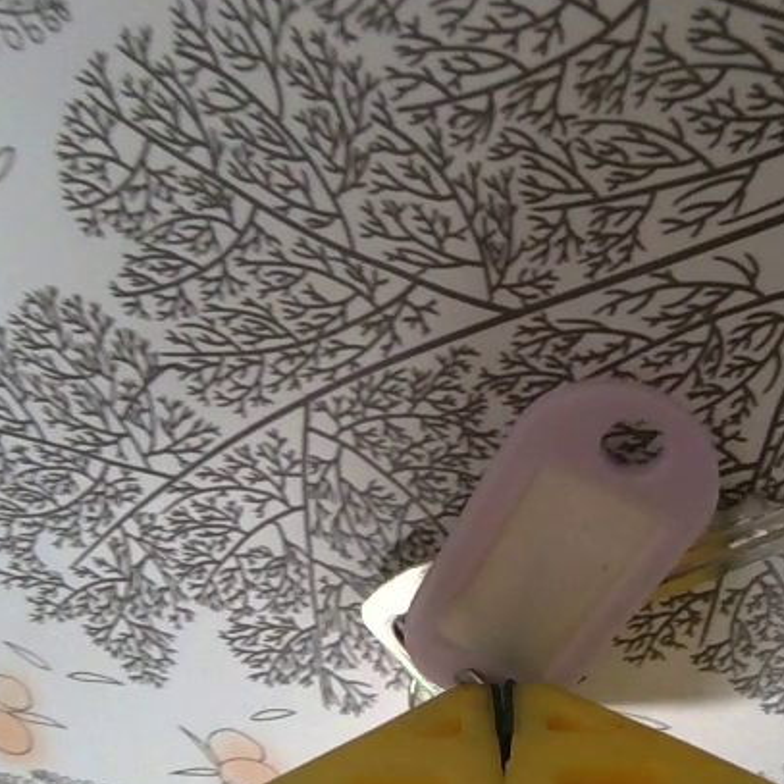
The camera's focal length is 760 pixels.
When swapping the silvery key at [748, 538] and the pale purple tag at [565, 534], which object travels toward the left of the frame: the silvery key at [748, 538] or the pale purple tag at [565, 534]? The silvery key
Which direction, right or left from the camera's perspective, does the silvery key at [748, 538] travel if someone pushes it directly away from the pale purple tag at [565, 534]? Right
